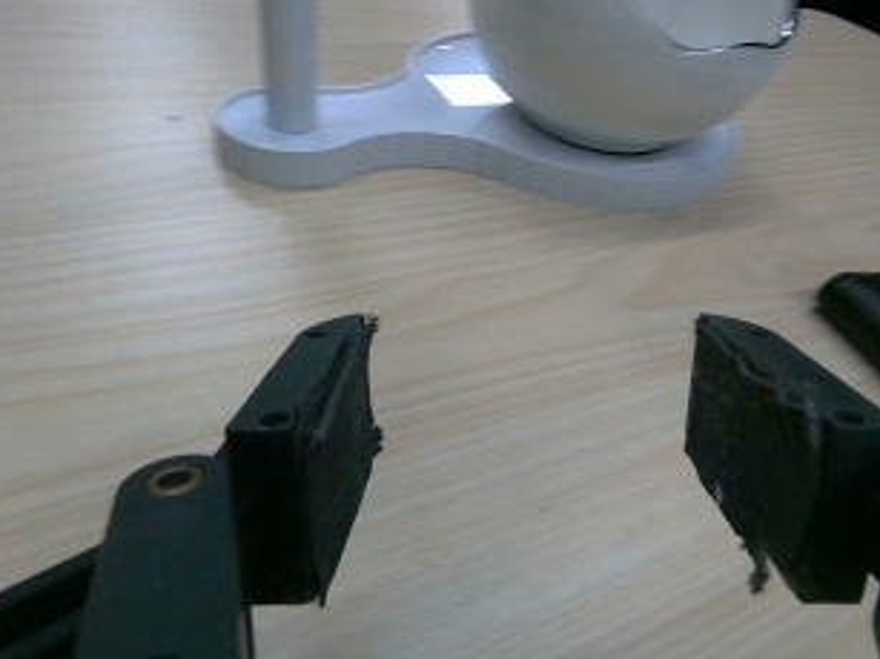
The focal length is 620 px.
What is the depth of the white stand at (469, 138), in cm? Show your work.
Actual size ≈ 17.6 cm
Endpoints: (268, 71), (679, 208)
Apparent size = √((679 - 268)² + (208 - 71)²) = 433 px
Depth = focal length · actual size / apparent size = 620 · 17.6 / 433 = 25.2 cm
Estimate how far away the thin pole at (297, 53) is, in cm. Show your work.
Actual size ≈ 1.8 cm
Endpoints: (265, 53), (316, 53)
Apparent size = 316 - 265 = 51 px
Depth = focal length · actual size / apparent size = 620 · 1.8 / 51 = 21.9 cm
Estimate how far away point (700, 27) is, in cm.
28.7
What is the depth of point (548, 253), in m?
0.229
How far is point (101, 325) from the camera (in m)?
0.162
